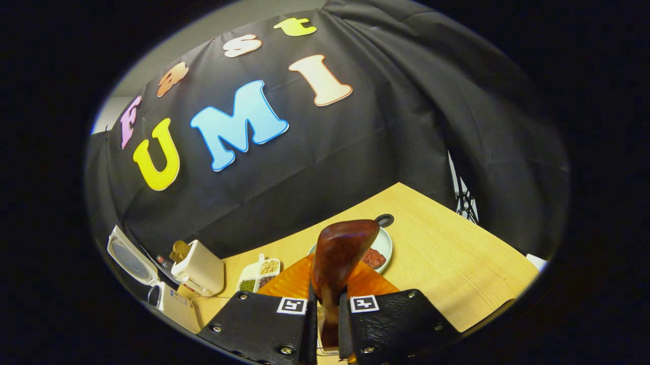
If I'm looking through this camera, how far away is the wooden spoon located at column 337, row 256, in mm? About 70 millimetres from the camera.
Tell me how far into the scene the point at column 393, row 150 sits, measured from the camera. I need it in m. That's 0.590 metres.
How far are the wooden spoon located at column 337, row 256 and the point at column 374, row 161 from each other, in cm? ~57.2 centimetres
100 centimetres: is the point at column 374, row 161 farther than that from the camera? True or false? false
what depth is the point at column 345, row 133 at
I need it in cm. The point at column 345, row 133 sits about 56.1 centimetres away.
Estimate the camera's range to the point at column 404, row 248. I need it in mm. The point at column 404, row 248 sits about 284 millimetres away.
